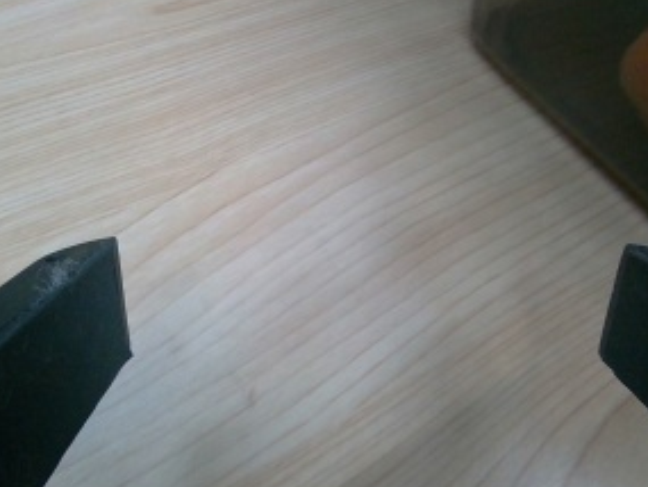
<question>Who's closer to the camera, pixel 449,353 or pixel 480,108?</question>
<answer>pixel 449,353</answer>
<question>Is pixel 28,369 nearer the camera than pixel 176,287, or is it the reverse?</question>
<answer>pixel 28,369</answer>
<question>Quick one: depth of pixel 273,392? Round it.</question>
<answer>approximately 13cm</answer>
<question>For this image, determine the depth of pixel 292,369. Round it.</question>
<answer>approximately 13cm</answer>
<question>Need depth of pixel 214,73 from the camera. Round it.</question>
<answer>approximately 19cm</answer>
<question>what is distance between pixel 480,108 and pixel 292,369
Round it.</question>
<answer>approximately 12cm</answer>
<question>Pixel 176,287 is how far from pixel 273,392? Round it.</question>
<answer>approximately 4cm</answer>
